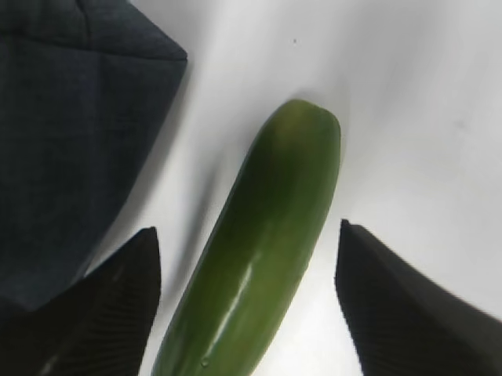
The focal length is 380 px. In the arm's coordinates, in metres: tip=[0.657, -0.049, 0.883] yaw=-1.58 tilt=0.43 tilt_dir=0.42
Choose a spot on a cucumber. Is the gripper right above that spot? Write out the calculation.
Cucumber: pixel (246, 277)
Going straight down, the gripper lands at: (264, 231)
Offset right in the image ≈ -0.008 m
Offset up in the image ≈ -0.019 m
Image right, in the arm's axes = (cos(yaw), sin(yaw)) = (cos(-1.58), sin(-1.58)) = (-0.009, -1.000)
Image up, in the arm's axes = (-sin(yaw), cos(yaw)) = (1.000, -0.009)
Move = offset right × image right + offset up × image up = -0.008 × (-0.009, -1.000) + (-0.019) × (1.000, -0.009) = (-0.019, 0.008) m
Goal = tip + move = (0.657, -0.049) + (-0.019, 0.008) = (0.638, -0.041) m
Distance to move = √((-0.019)² + 0.008²) = 0.021 m
Lined up (within 0.02 m)? 0.021 ≥ 0.02, so no
